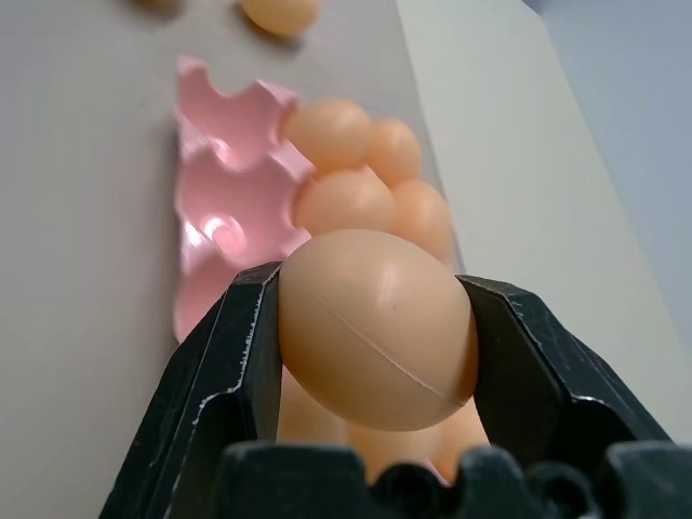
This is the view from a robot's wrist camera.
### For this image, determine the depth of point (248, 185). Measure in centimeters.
18.4

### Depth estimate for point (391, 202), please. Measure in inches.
8.0

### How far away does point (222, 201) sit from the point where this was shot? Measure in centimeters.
18.4

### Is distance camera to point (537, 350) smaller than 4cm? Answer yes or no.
no

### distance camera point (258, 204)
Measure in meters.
0.184

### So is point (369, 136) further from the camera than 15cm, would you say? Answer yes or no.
yes

